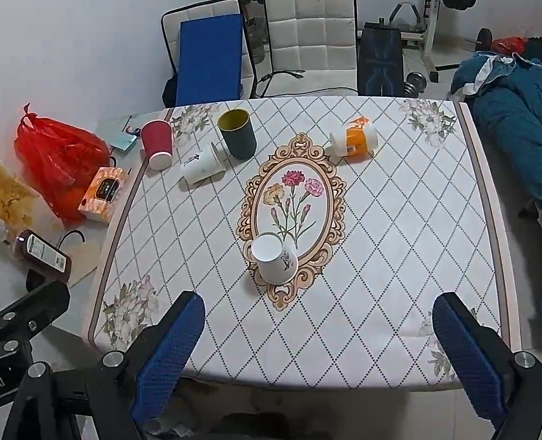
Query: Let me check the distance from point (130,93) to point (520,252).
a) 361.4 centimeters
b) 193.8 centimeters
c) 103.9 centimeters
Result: b
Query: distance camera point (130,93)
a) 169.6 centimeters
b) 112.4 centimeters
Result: b
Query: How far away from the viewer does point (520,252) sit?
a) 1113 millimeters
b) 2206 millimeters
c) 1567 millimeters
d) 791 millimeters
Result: a
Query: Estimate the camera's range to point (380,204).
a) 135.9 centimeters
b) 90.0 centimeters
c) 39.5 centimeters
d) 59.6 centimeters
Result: d
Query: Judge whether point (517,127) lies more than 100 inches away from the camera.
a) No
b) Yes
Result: a
